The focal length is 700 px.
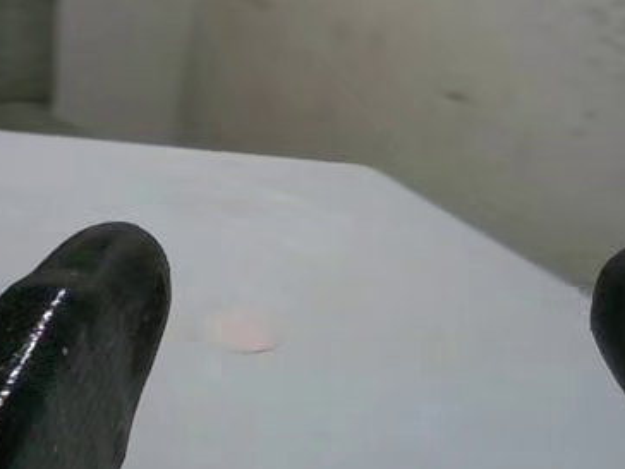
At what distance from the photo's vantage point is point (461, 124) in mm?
973

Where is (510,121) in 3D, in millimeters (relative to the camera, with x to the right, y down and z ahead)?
(263, -149, 903)

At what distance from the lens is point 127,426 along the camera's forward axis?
0.296ft

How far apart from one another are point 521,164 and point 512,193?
39 mm

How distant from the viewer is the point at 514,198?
89.5 centimetres

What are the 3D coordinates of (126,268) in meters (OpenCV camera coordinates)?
(-0.023, 0.004, 0.088)

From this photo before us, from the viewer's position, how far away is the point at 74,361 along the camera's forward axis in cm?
7.0

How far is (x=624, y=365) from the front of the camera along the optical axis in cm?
9.4

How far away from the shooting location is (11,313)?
0.236 feet

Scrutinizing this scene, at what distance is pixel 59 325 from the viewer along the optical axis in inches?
2.79

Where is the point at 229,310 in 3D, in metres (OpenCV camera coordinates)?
(-0.051, 0.047, 0.438)

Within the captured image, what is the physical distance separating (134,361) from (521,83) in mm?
883

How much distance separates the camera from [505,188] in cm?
90.6

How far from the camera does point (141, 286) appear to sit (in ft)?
0.30

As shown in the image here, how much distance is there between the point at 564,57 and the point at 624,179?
171 mm
